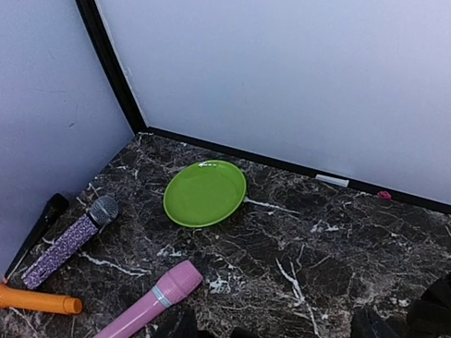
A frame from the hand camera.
If the arm on the image's left takes whichever of the two is further left, which does it take, the pink microphone @ (182, 279) or the purple glittery microphone @ (102, 213)? Return JSON.
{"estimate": "the purple glittery microphone"}

If the image is read out row by row starting from the top, is the pink microphone @ (182, 279) reached before the purple glittery microphone @ (102, 213)? Return JSON.
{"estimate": "no"}

If the photo were rotated 90 degrees clockwise, which would be further right: the purple glittery microphone @ (102, 213) or the pink microphone @ (182, 279)? Return JSON.
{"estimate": "the purple glittery microphone"}

If a line-scan sensor read this frame column by column starting from the left edge, which would it capture first, the pink microphone @ (182, 279) or the purple glittery microphone @ (102, 213)? Return JSON.
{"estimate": "the purple glittery microphone"}

